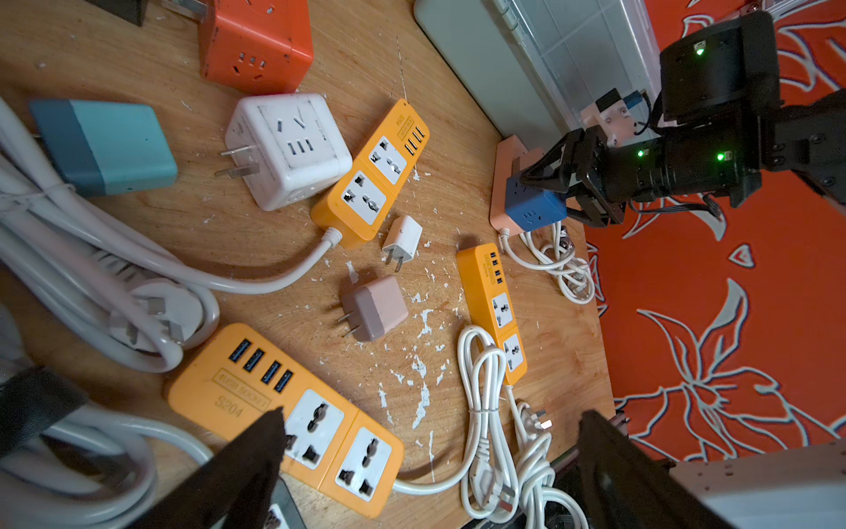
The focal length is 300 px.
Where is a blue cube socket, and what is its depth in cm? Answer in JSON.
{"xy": [104, 140], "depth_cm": 15.2}
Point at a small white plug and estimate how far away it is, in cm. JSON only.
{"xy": [403, 236], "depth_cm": 28.1}
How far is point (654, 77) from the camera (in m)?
0.371
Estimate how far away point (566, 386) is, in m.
0.498
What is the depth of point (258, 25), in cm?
18.6
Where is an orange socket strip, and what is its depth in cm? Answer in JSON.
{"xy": [242, 379], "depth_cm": 16.9}
